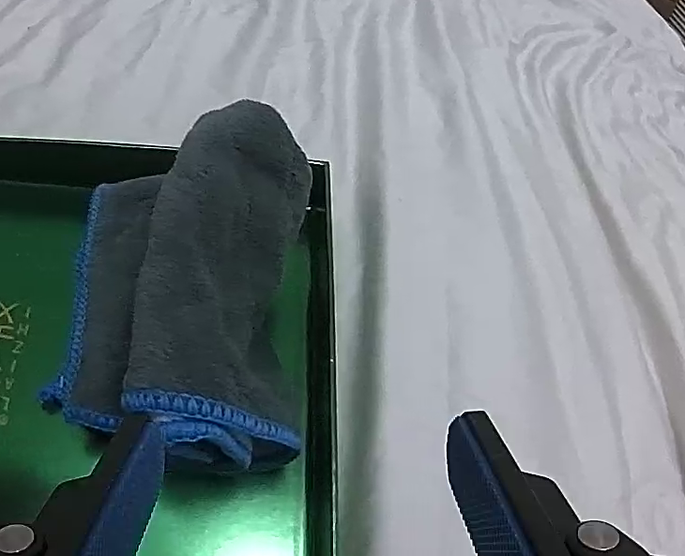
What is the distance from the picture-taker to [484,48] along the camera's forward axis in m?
0.386

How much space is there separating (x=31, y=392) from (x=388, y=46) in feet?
0.973

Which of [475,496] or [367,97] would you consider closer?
[475,496]

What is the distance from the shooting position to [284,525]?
0.183 meters

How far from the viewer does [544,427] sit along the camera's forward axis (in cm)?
21.4

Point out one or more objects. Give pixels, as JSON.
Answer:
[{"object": "towel", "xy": [204, 282]}]

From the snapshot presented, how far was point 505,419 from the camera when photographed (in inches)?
8.34

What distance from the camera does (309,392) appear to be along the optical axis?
8.22 inches

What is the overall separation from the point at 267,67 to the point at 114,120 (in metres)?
0.097

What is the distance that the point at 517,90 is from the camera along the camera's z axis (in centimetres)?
36.0

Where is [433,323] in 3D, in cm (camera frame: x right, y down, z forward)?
(3.7, 1.8, 23.3)

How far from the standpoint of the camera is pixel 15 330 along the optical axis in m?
0.193

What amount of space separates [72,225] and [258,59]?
15.6 cm

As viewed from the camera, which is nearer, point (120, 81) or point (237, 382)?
point (237, 382)

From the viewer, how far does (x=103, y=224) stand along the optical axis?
194mm

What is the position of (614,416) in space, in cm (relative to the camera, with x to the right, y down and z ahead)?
(11.7, 6.0, 22.3)

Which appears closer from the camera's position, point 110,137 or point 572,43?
point 110,137

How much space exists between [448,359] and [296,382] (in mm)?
61
